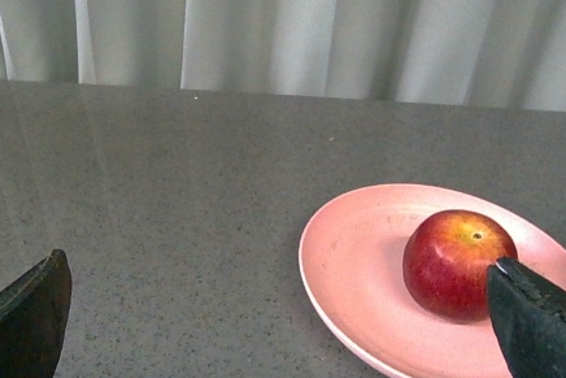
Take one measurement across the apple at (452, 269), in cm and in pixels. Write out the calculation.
True size ≈ 7.9 cm
Endpoints: (431, 310), (480, 215)
Apparent size = √((480 − 431)² + (310 − 215)²) = 107 px
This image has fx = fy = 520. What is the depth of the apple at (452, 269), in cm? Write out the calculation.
Depth = focal length × true size ÷ apparent size = 520 × 7.9 ÷ 107 = 38.4 cm
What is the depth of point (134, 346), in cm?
36.9
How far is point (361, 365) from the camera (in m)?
0.355
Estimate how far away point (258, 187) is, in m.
0.539
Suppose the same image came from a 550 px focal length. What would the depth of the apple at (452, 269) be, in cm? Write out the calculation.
Depth = focal length × true size ÷ apparent size = 550 × 7.9 ÷ 107 = 40.6 cm
